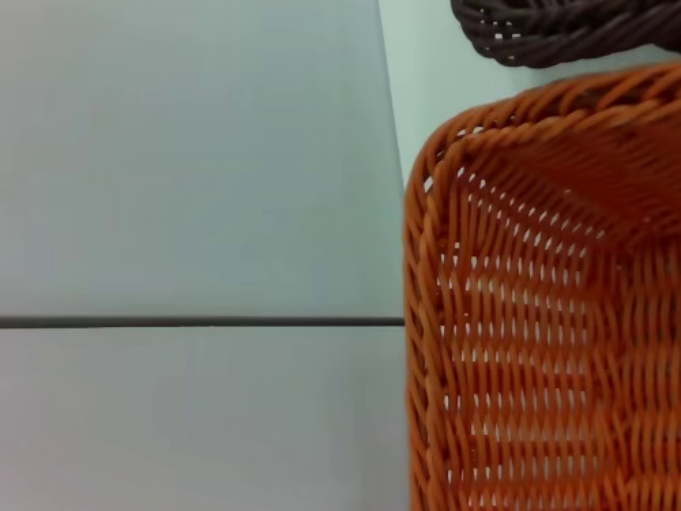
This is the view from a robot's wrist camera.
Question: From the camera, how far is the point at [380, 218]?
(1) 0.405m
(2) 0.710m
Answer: 1

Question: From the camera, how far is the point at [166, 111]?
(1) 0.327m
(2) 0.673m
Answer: 1

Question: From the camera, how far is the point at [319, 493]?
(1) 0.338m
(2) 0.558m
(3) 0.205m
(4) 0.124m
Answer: 1

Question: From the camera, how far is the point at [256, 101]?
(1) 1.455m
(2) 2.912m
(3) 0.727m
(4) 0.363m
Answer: 4

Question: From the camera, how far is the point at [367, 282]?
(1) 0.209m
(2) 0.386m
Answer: 2

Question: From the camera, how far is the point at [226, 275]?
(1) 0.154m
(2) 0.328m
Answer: 2

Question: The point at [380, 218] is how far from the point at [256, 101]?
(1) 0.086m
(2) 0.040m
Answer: 1

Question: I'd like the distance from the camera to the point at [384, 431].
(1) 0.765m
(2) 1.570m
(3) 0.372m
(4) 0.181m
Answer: 3

